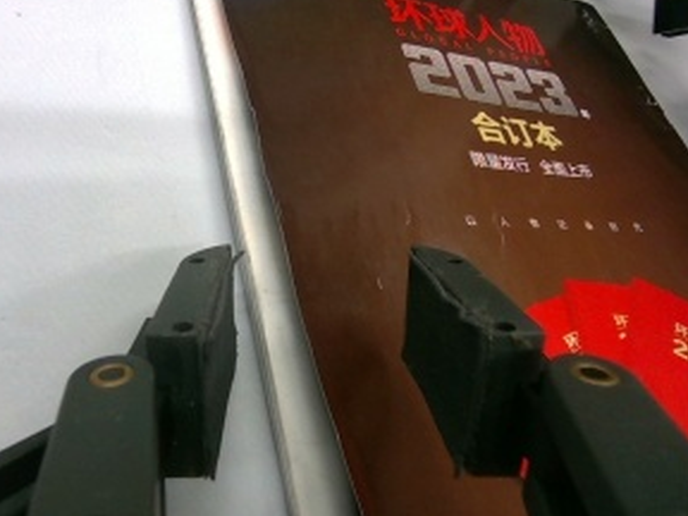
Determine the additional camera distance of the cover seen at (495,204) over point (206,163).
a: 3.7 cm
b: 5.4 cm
a
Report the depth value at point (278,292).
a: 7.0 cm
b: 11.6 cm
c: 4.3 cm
b
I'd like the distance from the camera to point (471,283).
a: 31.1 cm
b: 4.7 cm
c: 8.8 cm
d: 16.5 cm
c
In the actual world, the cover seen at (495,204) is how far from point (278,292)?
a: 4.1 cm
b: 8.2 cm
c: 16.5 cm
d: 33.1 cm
b
